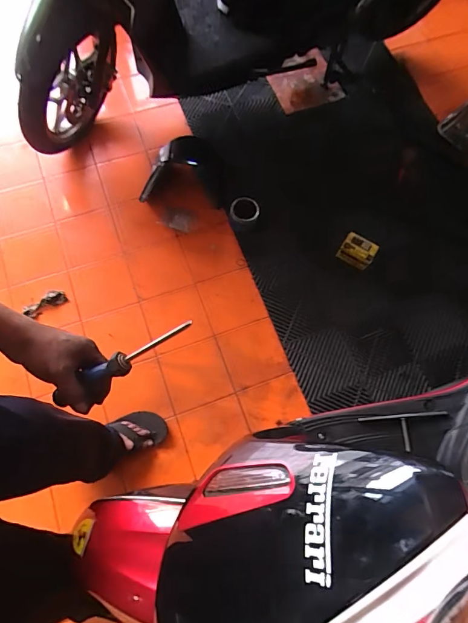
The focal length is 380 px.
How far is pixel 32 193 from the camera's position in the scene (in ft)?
4.943

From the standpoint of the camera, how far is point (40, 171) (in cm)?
151.2

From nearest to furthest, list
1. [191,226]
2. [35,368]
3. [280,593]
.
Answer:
[280,593], [35,368], [191,226]

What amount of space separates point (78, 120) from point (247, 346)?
3.454 feet

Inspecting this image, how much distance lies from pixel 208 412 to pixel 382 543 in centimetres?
95.8

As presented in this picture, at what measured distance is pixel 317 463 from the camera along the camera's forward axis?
0.366 m

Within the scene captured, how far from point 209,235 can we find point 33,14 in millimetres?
951

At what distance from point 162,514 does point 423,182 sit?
4.938 feet

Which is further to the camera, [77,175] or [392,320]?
[77,175]

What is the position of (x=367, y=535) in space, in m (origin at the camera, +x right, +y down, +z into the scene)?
(0.104, 0.175, 0.296)

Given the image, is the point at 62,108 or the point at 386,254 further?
the point at 386,254

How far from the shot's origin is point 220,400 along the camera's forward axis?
1.224 m

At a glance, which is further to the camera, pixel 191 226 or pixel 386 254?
pixel 386 254

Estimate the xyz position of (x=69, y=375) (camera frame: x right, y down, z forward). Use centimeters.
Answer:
(-19.0, 7.4, 43.8)

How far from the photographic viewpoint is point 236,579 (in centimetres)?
35.9

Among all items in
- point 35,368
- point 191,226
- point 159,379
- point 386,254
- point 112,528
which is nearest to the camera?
point 35,368

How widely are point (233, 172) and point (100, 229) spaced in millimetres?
561

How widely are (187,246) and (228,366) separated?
47.4 centimetres

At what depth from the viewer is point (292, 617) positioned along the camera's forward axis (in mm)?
306

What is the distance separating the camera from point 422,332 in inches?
51.61

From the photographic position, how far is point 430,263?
162.8 cm

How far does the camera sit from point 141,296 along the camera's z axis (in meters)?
1.352

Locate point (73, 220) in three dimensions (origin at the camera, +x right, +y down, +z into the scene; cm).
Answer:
(-62.7, -35.8, 147.9)
